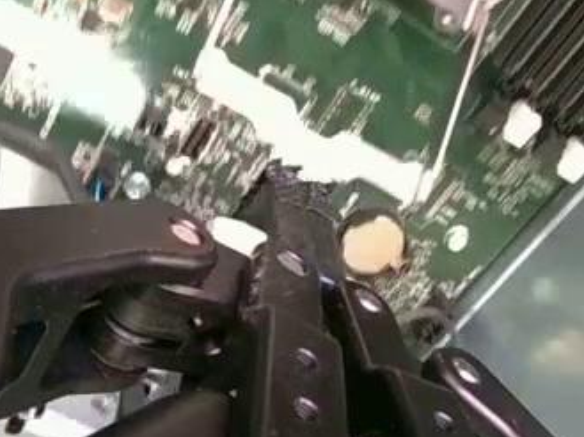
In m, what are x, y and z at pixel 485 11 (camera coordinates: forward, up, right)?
(0.195, 0.055, 0.051)

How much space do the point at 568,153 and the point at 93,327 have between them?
14.5 centimetres

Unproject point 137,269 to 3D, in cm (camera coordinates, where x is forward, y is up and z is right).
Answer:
(10.0, -0.7, -2.2)

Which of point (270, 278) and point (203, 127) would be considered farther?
point (203, 127)

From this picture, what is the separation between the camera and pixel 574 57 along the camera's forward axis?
0.658 ft

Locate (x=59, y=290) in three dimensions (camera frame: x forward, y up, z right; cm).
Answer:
(8.8, -0.9, -3.0)

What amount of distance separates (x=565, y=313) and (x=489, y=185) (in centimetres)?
4.5

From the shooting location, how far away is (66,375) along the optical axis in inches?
3.92

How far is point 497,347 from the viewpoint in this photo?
215 mm

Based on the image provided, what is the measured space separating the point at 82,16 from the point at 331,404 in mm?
139

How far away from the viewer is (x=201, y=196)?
21.3 centimetres

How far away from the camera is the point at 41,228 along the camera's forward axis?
95mm

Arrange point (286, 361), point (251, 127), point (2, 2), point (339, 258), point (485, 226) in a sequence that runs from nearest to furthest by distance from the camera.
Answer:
point (286, 361) → point (339, 258) → point (2, 2) → point (251, 127) → point (485, 226)

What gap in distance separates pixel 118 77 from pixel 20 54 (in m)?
0.027

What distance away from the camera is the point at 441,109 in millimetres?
207

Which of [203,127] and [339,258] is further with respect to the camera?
[203,127]

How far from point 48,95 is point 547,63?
0.137 m

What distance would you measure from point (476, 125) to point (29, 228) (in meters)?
0.149

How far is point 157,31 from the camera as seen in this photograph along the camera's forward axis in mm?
190

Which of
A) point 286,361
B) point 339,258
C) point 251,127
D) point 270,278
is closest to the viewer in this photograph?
point 286,361

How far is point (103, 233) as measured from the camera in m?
0.102

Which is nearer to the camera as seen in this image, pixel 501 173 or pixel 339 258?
pixel 339 258

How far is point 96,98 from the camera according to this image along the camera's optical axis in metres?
0.196
